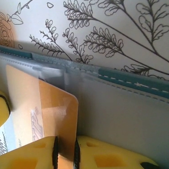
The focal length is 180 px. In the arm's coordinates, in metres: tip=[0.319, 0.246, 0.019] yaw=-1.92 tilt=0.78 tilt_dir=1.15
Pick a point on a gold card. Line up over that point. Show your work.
Gold card: at (54, 108)
Spot straight below the gripper: (66, 143)
Offset right in the image ≈ -0.009 m
Offset up in the image ≈ 0.018 m
Image right, in the arm's axes = (cos(yaw), sin(yaw)) = (cos(-1.92), sin(-1.92)) = (-0.342, -0.940)
Image up, in the arm's axes = (-sin(yaw), cos(yaw)) = (0.940, -0.342)
Move = offset right · image right + offset up · image up = -0.009 · (-0.342, -0.940) + 0.018 · (0.940, -0.342) = (0.020, 0.002) m
Target = tip + move = (0.319, 0.246) + (0.020, 0.002) = (0.339, 0.248) m
Length of the move = √(0.020² + 0.002²) = 0.02010 m
Lined up already (within 0.02 m)? 0.02010 ≥ 0.02, so no
